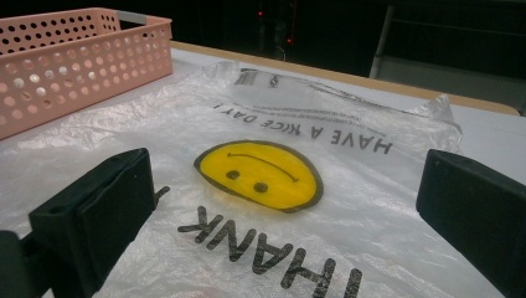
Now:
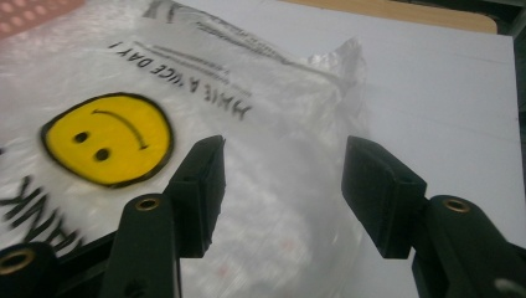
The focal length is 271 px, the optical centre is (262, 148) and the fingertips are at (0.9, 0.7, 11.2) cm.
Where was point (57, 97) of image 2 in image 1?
[183, 146]
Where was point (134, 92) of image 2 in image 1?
[256, 139]
